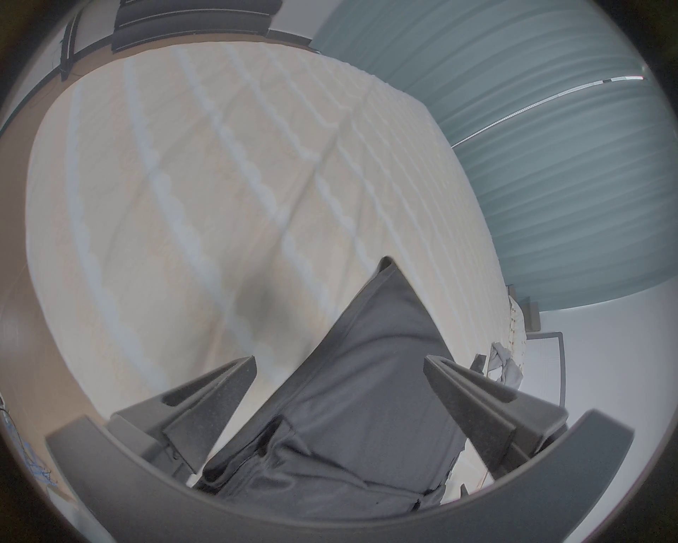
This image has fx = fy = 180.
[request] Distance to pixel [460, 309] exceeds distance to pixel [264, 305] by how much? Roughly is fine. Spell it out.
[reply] twenty-four centimetres
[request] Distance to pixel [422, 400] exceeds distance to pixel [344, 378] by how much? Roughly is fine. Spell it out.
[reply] seven centimetres
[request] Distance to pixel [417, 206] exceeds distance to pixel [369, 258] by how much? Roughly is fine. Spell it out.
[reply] eleven centimetres
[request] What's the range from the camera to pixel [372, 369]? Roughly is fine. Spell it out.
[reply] nineteen centimetres
